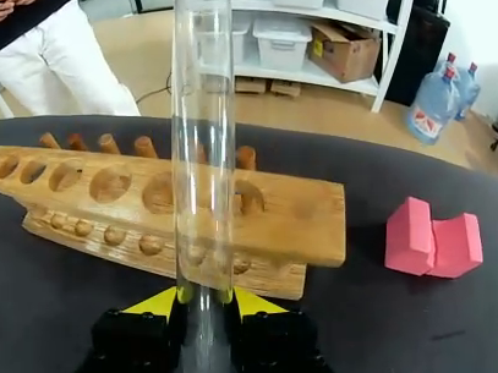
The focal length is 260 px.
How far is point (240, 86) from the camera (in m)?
1.443
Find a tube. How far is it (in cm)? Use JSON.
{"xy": [202, 72], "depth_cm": 8.6}
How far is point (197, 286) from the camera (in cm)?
9.0
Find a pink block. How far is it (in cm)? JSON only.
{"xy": [409, 231], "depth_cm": 13.6}
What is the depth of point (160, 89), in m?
1.613
